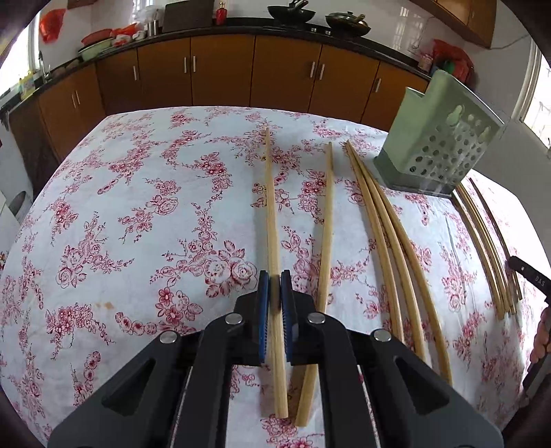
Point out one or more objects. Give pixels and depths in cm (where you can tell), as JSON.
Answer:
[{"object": "long pale wooden chopstick", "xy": [272, 221], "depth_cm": 15.6}, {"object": "black bar", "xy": [529, 277]}]

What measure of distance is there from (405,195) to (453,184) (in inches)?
3.57

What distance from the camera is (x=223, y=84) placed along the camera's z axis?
1.051 metres

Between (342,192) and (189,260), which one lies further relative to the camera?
(342,192)

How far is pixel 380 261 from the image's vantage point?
0.484 ft

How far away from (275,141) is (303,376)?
0.714ft

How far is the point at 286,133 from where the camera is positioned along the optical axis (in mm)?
236

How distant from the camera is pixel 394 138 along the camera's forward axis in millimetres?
192

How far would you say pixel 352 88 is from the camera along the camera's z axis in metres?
1.059

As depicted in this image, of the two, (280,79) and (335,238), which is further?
(280,79)

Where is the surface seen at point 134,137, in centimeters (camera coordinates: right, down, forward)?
(-17.9, -11.0, 21.1)

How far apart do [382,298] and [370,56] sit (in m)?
1.366

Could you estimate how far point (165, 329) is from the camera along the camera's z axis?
0.100m

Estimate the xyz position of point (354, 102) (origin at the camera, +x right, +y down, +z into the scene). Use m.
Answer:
(0.514, -0.780, 1.138)

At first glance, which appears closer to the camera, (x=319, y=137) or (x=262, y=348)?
(x=262, y=348)

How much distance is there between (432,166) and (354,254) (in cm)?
14.7

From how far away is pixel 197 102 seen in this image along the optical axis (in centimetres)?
113.8

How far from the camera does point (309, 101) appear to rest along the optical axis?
1.157m
